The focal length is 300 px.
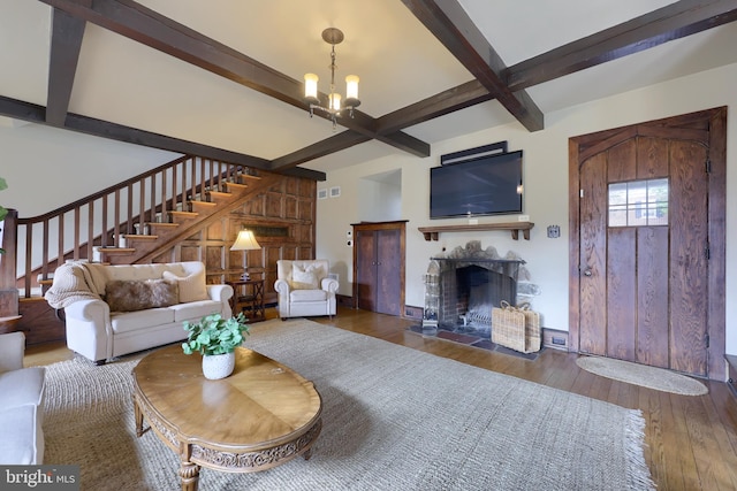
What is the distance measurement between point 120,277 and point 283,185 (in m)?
3.33

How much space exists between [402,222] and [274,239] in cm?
265

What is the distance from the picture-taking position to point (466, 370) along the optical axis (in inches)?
112

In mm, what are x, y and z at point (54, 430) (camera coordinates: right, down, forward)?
(-1918, 1133, 1849)

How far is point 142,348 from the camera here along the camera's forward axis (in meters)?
3.21

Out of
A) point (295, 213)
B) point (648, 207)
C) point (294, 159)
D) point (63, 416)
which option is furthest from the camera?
point (295, 213)

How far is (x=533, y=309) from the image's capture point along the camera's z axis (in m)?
3.77

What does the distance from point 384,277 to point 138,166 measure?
4.76 metres

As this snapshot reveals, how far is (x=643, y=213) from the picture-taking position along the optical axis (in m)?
3.14

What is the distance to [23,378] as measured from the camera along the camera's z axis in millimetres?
1521

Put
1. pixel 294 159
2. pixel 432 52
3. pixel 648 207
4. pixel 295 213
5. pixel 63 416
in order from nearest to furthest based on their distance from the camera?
pixel 63 416 < pixel 432 52 < pixel 648 207 < pixel 294 159 < pixel 295 213

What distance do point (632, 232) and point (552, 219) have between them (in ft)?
2.49

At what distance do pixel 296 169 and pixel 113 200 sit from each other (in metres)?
3.13

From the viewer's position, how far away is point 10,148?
4.16 m

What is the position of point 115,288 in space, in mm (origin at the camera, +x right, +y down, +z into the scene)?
(-2757, 465, 3299)

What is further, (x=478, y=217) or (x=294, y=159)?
(x=294, y=159)

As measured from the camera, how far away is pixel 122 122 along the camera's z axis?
13.0 feet

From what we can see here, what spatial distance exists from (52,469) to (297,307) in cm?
343

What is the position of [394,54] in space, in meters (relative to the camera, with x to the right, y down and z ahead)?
(0.22, -1.64, 2.59)

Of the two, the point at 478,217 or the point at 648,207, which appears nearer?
the point at 648,207

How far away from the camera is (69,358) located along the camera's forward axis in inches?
122

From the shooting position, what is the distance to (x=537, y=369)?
2.95 meters
